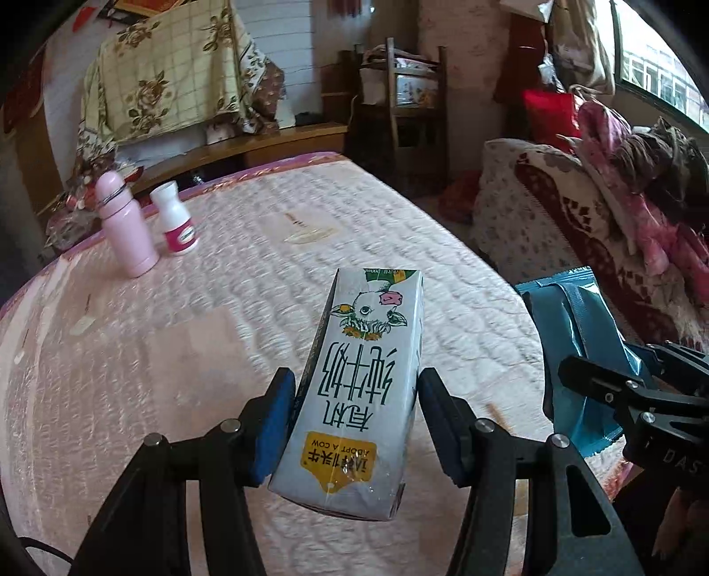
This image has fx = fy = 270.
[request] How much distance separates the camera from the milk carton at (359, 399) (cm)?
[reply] The depth is 9.8 centimetres.
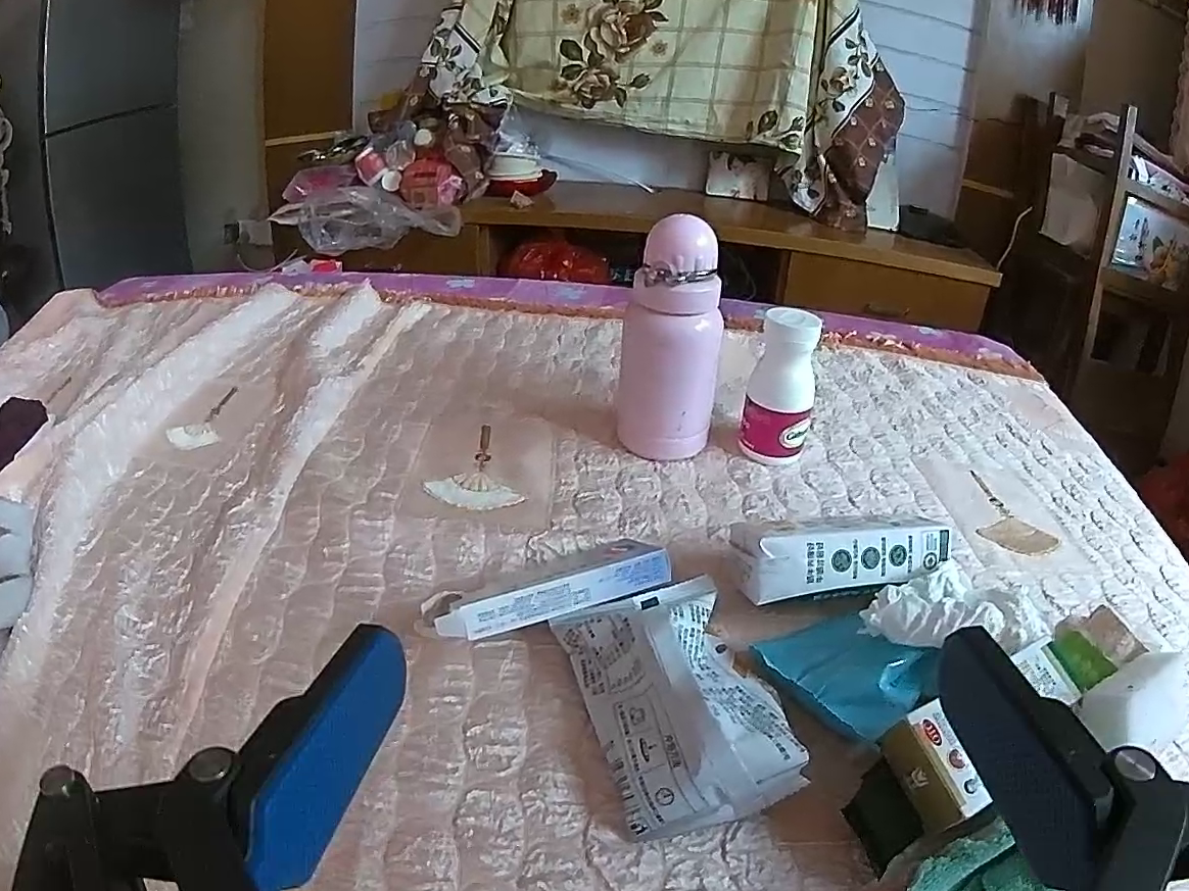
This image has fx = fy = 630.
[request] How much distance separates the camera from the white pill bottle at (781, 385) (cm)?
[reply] The depth is 42.6 centimetres.
